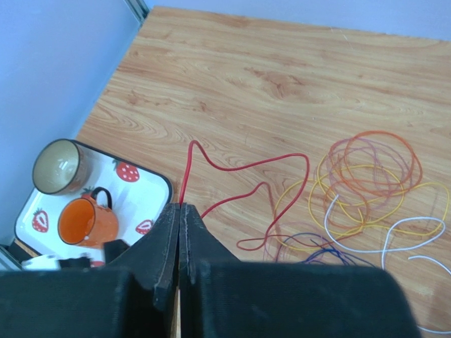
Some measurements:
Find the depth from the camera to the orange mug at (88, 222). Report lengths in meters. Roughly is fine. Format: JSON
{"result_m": 0.64}
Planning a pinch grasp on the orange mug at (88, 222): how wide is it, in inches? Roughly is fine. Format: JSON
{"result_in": 4}
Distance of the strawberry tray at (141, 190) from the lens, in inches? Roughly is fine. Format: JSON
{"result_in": 27}
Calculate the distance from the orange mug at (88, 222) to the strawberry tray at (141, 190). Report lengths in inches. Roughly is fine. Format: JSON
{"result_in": 5}
